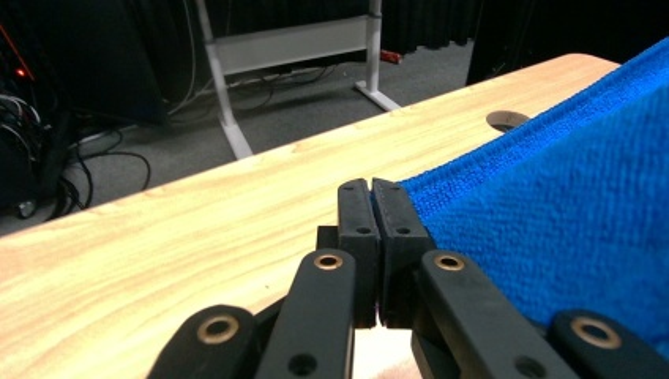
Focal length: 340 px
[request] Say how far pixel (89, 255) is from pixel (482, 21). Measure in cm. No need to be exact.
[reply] Estimated: 141 centimetres.
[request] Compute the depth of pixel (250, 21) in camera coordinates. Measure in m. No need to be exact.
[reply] That's 1.68 metres.
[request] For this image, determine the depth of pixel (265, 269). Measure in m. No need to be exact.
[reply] Approximately 0.23 metres.
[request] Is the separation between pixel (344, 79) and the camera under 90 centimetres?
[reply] nope
